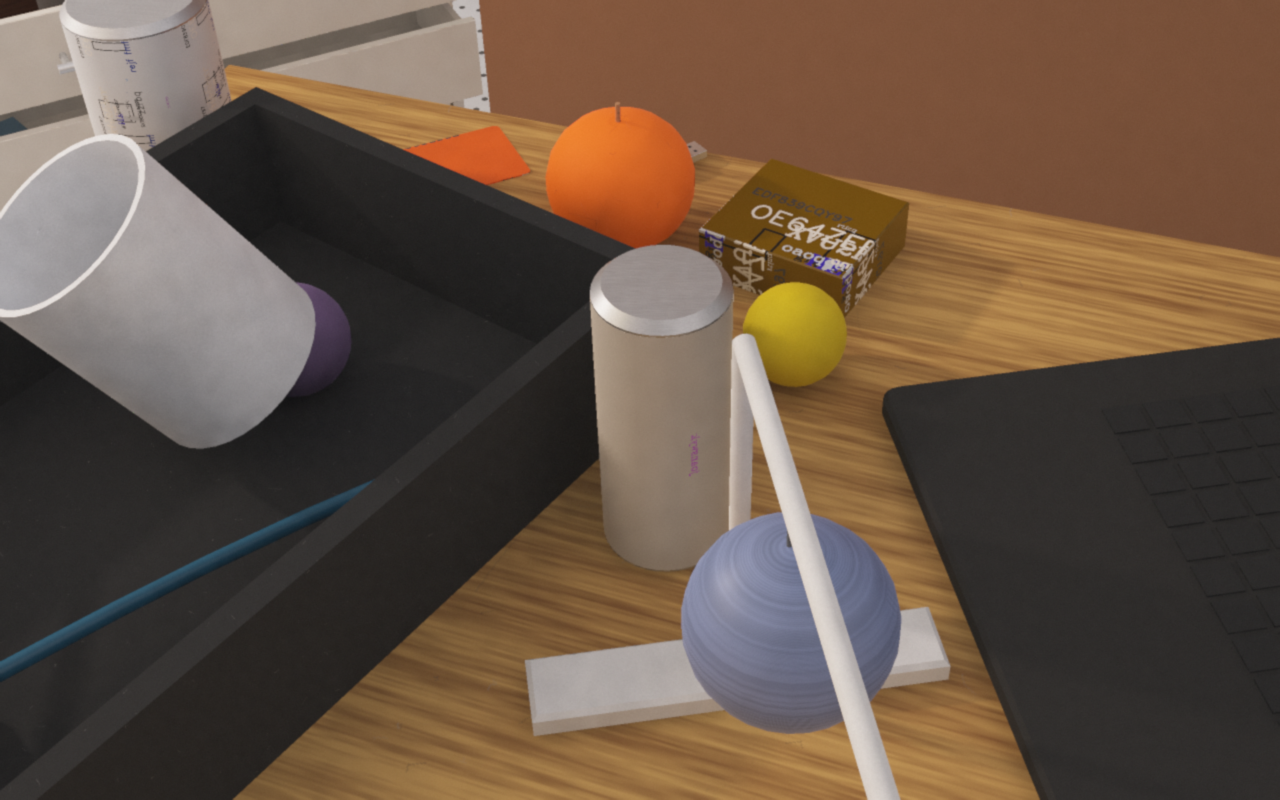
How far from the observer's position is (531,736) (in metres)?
0.596

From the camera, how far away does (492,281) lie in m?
0.756

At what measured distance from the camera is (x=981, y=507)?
66.2 centimetres

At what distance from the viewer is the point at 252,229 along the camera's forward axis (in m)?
0.829

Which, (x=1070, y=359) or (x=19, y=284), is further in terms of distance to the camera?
(x=1070, y=359)

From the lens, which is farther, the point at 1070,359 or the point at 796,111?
the point at 796,111

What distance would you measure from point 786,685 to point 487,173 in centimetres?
48.8

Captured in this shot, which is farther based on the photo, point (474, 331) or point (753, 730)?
point (474, 331)

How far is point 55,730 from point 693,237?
0.398 metres

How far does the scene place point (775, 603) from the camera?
45.2 centimetres

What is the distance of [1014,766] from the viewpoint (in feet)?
1.906

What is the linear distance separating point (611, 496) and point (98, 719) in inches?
8.47

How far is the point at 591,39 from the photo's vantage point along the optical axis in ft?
4.274

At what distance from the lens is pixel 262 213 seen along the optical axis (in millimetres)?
830

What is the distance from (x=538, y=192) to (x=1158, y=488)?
1.209ft

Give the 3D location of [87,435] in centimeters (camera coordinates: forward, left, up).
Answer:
(72.3, 25.2, -1.6)

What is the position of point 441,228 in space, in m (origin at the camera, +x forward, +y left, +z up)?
(0.757, 0.095, 0.082)
